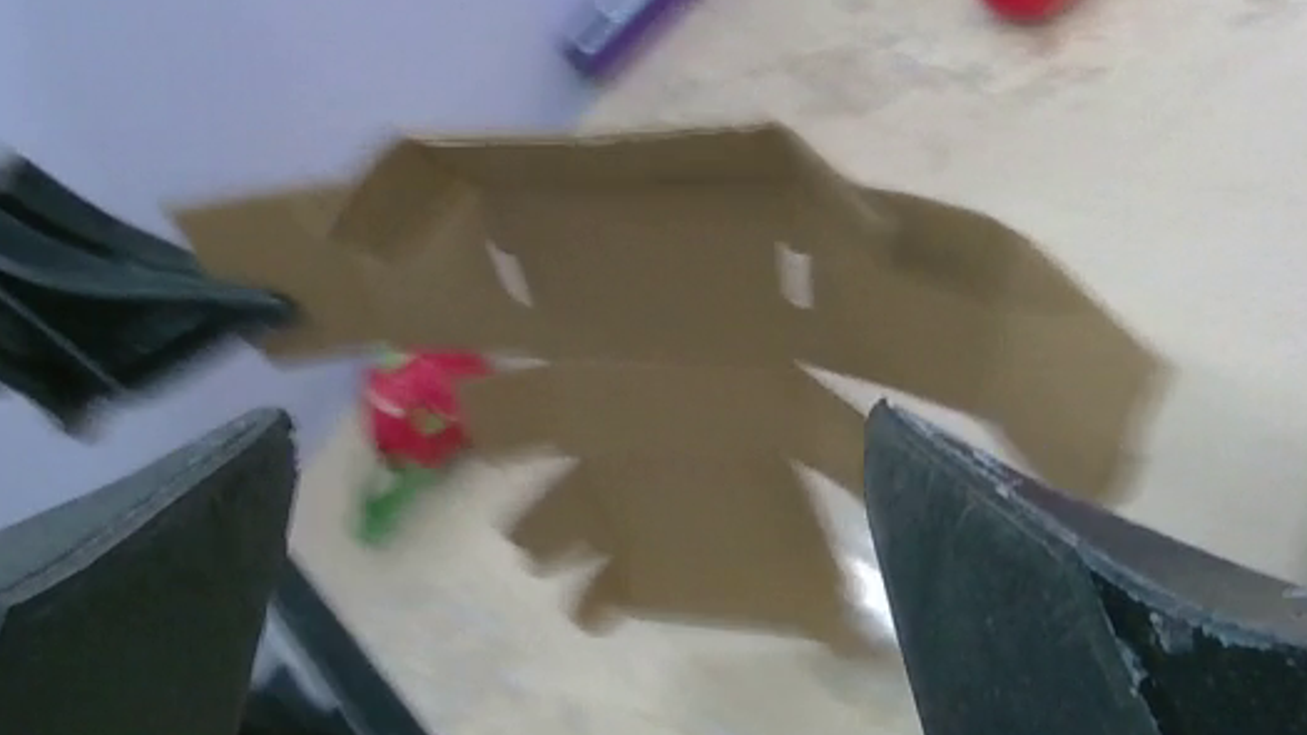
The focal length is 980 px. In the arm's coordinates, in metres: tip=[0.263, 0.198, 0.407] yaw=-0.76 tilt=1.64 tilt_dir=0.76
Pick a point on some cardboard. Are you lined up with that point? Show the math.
Cardboard: at (668, 275)
Going straight down, the gripper lands: below the picture
Error right in the picture ≈ -0.034 m
Error up in the picture ≈ 0.136 m
Picture right, in the arm's axes = (cos(yaw), sin(yaw)) = (cos(-0.76), sin(-0.76)) = (0.725, -0.689)
Picture up, in the arm's axes = (-sin(yaw), cos(yaw)) = (0.689, 0.725)
Move = error right · picture right + error up · picture up = -0.034 · (0.725, -0.689) + 0.136 · (0.689, 0.725) = (0.069, 0.122) m
New position = tip + move = (0.263, 0.198) + (0.069, 0.122) = (0.332, 0.320) m
Length of the move = √(0.069² + 0.122²) = 0.140 m
Lined up (within 0.02 m)? 0.140 ≥ 0.02, so no
